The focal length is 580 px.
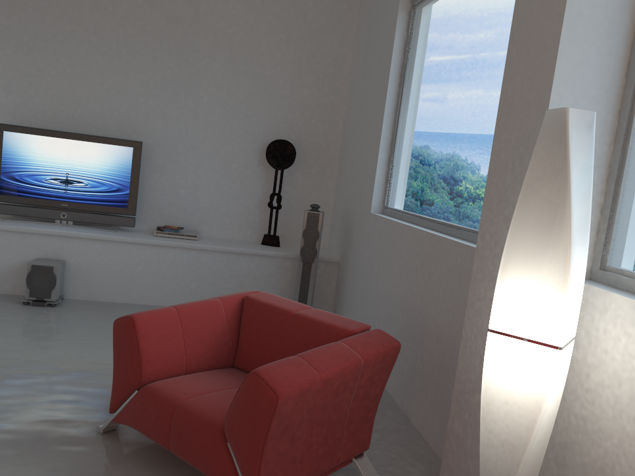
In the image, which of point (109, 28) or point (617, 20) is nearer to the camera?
point (617, 20)

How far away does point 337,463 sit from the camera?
2.72 metres

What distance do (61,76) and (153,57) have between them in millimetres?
923

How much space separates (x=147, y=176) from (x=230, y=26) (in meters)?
1.78

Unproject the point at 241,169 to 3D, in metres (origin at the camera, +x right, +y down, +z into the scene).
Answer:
(-0.81, -0.74, 6.27)

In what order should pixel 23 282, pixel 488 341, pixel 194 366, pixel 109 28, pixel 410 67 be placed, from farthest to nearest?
pixel 109 28
pixel 23 282
pixel 410 67
pixel 194 366
pixel 488 341

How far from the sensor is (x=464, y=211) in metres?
3.56

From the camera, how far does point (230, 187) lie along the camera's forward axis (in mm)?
6274

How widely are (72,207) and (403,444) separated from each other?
4.07m

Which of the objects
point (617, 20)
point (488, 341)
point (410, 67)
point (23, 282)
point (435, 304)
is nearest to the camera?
point (488, 341)

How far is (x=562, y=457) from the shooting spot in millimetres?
2235

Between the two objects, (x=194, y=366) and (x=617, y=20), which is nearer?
(x=617, y=20)

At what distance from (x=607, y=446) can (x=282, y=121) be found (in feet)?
16.1

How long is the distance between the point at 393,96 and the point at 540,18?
2649mm

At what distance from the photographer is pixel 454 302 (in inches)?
129

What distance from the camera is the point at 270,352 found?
309 cm

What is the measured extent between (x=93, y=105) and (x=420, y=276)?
3960 millimetres

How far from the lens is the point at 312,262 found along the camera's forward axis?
18.3ft

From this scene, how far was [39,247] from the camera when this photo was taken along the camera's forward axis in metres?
5.42

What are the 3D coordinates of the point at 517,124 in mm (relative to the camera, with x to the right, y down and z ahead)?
(830, -471, 2419)

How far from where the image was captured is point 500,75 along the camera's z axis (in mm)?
3295

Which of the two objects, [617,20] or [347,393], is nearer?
[617,20]

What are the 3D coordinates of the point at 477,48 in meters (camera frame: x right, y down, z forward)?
(0.99, -1.17, 3.62)
